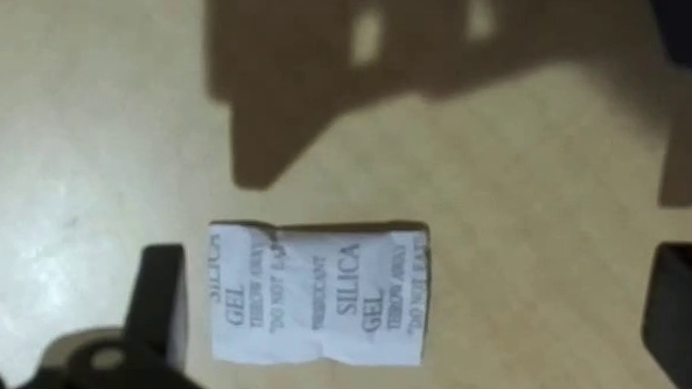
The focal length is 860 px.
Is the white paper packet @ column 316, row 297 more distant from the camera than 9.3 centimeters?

yes

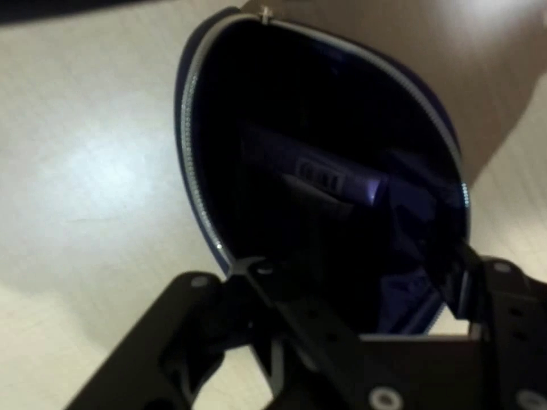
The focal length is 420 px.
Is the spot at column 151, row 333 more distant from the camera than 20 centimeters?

no

